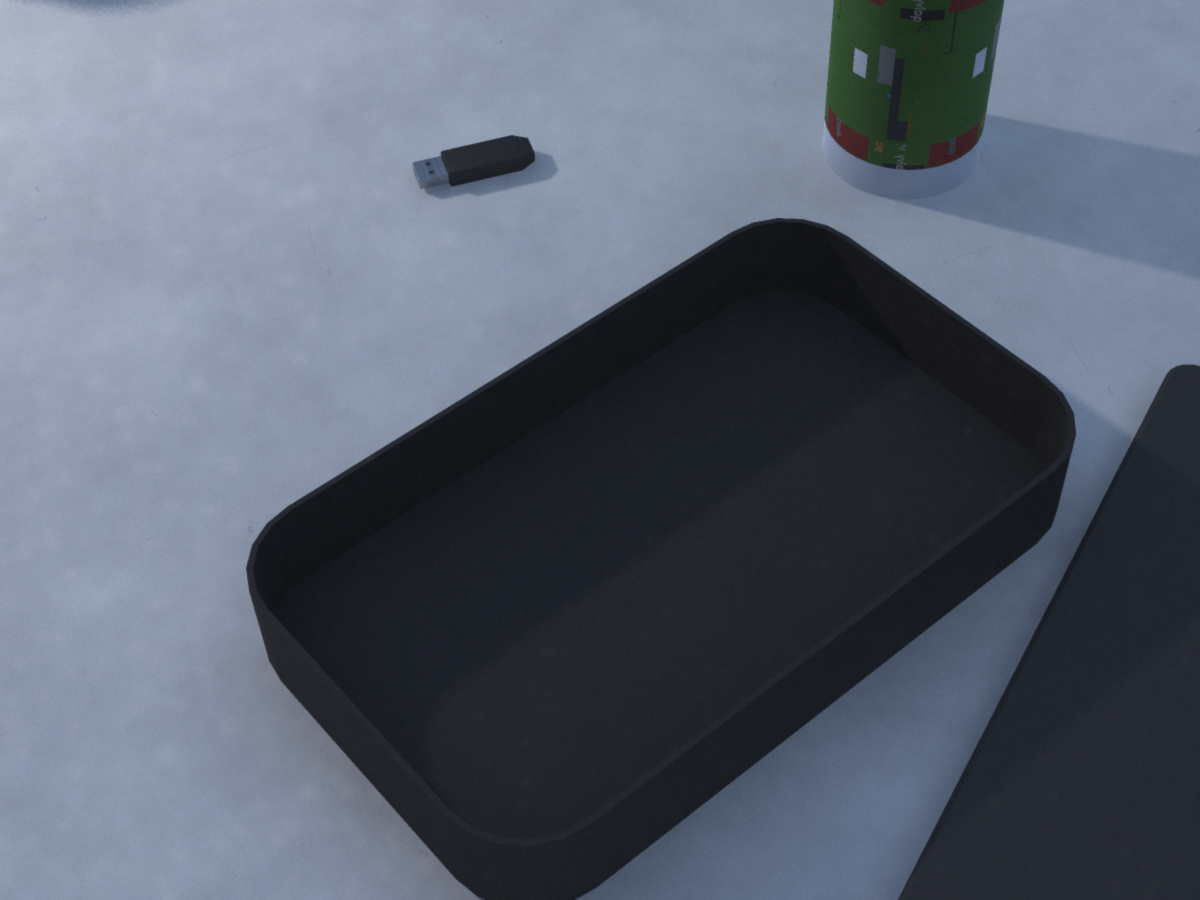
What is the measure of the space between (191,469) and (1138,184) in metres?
0.378

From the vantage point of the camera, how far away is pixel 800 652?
1.907ft

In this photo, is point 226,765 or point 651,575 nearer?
point 226,765

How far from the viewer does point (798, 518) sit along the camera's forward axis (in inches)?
24.27

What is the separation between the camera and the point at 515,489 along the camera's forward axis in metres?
0.628

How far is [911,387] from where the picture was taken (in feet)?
2.145

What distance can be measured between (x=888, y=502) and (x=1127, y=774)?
12.5 cm

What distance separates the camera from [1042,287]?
27.12 inches

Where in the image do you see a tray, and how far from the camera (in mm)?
(655,551), 609 mm

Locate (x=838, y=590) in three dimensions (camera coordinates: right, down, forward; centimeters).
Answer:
(7.7, 4.5, 59.7)

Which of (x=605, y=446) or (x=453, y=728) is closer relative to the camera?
(x=453, y=728)

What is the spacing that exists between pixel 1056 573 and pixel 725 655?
114mm

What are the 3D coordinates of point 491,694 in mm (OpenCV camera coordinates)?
(-34, 76, 574)

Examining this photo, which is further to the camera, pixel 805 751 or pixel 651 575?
pixel 651 575

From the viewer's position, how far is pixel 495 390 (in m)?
0.616

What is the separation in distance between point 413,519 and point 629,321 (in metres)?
0.102

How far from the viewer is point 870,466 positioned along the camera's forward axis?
630 millimetres

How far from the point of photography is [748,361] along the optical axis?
66.4cm
